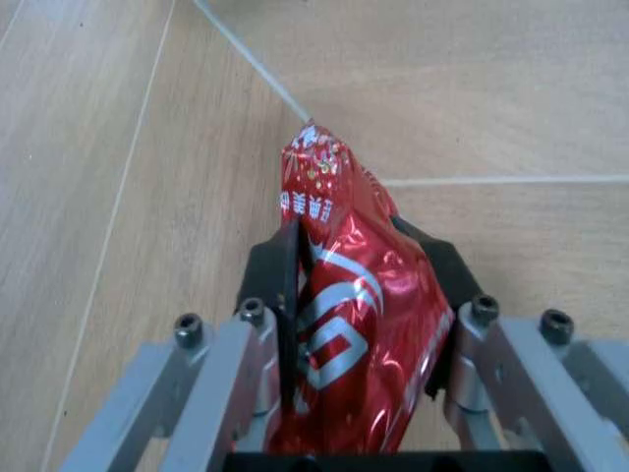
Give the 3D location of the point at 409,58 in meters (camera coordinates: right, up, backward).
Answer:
(0.063, 0.086, -0.204)

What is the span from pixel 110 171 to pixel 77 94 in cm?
7.5

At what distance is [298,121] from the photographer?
20.3 cm

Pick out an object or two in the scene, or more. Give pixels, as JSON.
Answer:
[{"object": "red wrapper", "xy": [350, 314]}]

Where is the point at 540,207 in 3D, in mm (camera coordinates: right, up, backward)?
(116, 11, -160)

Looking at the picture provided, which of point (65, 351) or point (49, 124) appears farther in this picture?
point (49, 124)

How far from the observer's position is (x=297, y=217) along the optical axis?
0.412 ft

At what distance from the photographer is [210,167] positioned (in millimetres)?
202

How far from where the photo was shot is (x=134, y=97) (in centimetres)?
23.5

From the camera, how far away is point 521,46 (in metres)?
0.192

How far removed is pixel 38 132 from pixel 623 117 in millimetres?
383

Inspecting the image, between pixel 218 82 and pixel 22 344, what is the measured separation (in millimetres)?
172

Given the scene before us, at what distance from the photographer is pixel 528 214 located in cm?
15.9

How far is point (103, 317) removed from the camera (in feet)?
0.596

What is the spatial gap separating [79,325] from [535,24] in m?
0.308

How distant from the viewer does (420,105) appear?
0.626 ft

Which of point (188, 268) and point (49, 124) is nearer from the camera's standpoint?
point (188, 268)

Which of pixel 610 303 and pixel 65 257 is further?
pixel 65 257
